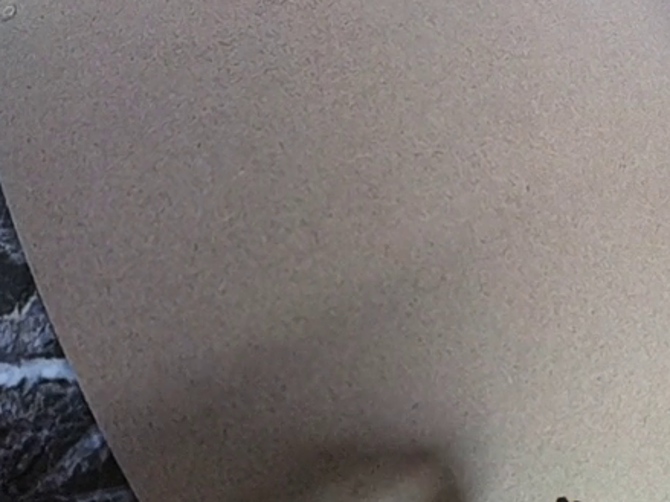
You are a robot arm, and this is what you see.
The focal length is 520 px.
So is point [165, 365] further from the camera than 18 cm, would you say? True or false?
False
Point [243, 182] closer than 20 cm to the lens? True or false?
True
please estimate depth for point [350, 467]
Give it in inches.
4.3
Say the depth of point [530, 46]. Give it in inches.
6.0
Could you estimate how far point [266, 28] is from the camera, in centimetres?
12.7
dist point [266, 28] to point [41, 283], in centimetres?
8.3
